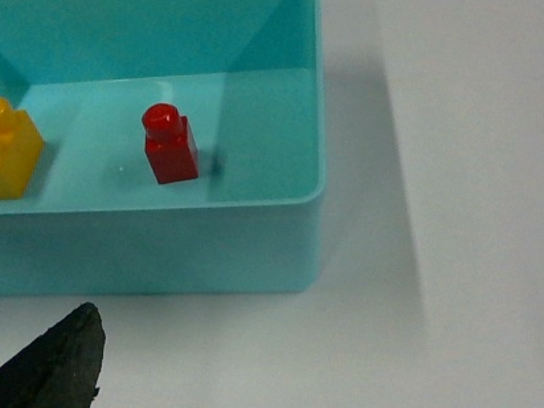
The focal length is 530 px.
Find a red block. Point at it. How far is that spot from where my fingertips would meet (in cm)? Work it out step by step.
Where the fingertips would meet: pixel (315, 288), depth ≈ 10.1 cm
Red block: pixel (170, 141), depth ≈ 36.1 cm
Forward = object depth - fingertip depth = 36.1 - 10.1 = 26.0 cm
Right of the fingertips ≈ -7.6 cm
Down from the fingertips ≈ -4.1 cm
Distance = √(forward² + right² + down²) = √(26.0² + (-7.6)² + (-4.1)²) = 27.4 cm
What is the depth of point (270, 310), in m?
0.32
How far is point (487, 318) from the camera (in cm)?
30.1
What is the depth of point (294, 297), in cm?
32.1
